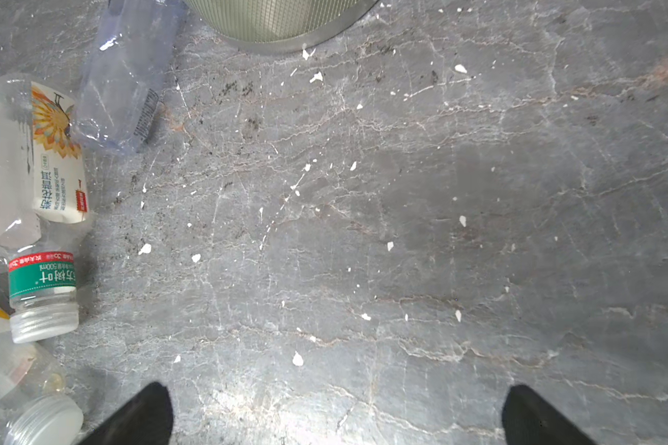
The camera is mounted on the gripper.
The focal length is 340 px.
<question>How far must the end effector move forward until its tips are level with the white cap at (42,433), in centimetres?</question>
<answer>8.1</answer>
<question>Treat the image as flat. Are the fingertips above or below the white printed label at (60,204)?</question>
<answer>below</answer>
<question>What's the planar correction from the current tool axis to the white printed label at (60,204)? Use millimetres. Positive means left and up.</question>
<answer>(+225, -40)</answer>
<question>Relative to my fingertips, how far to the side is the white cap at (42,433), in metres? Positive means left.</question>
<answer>+0.198</answer>
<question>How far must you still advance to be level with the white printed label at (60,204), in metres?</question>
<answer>0.190</answer>
